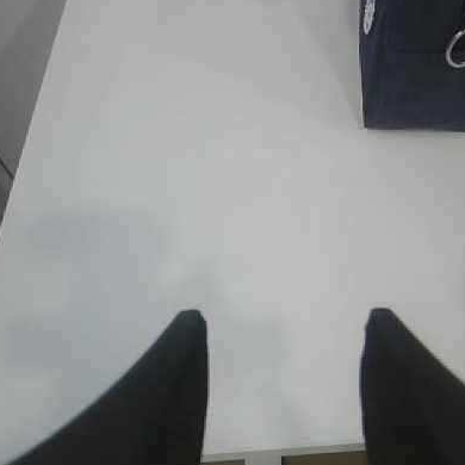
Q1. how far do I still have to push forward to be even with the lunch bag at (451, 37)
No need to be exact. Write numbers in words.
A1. thirty centimetres

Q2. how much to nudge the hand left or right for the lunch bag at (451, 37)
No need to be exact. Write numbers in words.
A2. right eleven centimetres

